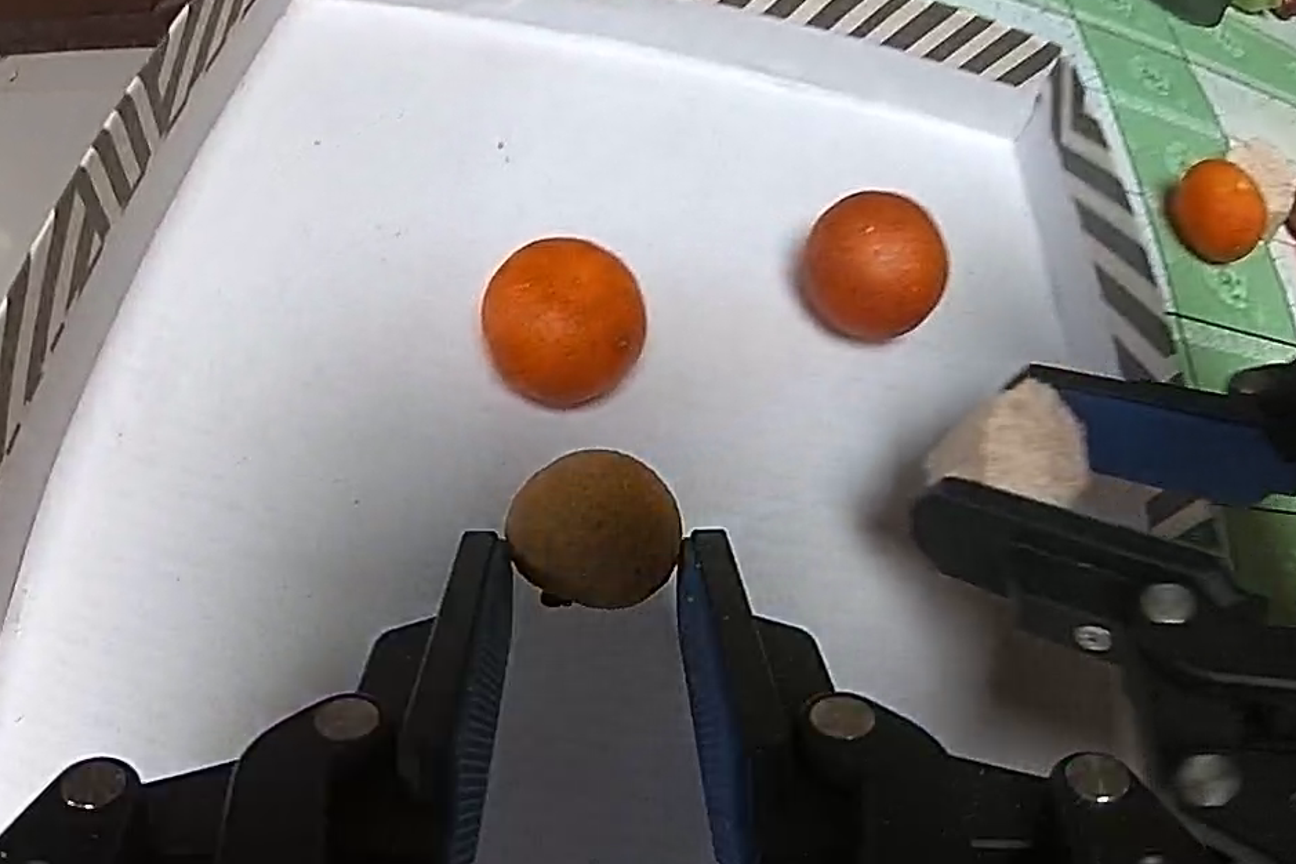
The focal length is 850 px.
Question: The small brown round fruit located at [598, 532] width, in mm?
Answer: 25 mm.

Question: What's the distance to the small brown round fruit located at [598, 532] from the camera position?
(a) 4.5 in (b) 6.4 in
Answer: a

